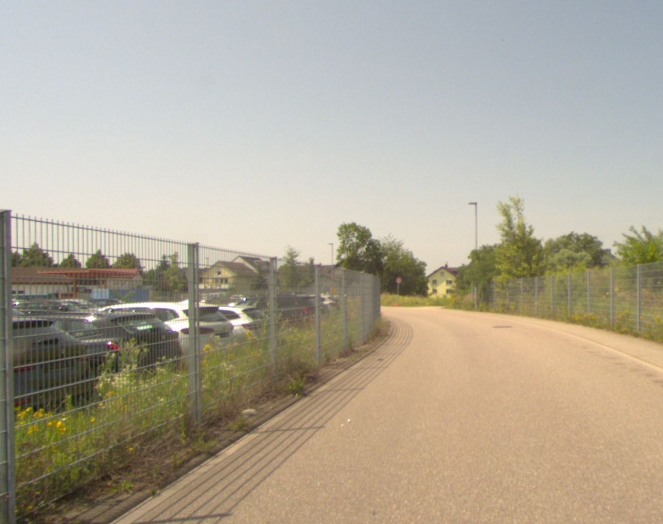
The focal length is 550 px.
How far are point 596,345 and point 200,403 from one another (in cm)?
1090

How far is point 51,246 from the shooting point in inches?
184

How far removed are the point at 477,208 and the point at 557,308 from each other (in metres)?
15.4

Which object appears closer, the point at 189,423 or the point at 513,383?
the point at 189,423

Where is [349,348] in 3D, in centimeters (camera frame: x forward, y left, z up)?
(1399, -54, -214)

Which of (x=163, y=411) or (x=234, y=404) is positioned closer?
(x=163, y=411)

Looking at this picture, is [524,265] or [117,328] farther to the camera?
[524,265]

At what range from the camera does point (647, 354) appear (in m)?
11.1

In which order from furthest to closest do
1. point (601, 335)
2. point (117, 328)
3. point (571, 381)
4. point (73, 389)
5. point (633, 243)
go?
point (633, 243), point (601, 335), point (571, 381), point (117, 328), point (73, 389)

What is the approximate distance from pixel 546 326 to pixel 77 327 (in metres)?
18.8

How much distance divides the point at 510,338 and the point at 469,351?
3516 millimetres

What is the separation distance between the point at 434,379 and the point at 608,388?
3275 mm

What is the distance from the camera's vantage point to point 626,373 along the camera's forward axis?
908cm

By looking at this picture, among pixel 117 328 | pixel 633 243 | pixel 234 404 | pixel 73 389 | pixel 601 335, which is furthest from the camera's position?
pixel 633 243

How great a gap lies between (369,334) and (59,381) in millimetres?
12998

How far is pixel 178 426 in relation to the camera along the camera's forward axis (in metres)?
6.19

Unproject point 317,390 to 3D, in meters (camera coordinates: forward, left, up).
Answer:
(9.68, 0.17, -2.18)

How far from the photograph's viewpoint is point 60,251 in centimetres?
478

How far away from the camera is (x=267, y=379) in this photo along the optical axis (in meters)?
8.75

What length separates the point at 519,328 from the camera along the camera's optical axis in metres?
20.7

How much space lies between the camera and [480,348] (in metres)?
14.6

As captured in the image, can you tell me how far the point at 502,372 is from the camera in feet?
33.8

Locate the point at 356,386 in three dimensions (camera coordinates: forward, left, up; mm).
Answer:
(9880, -489, -2205)
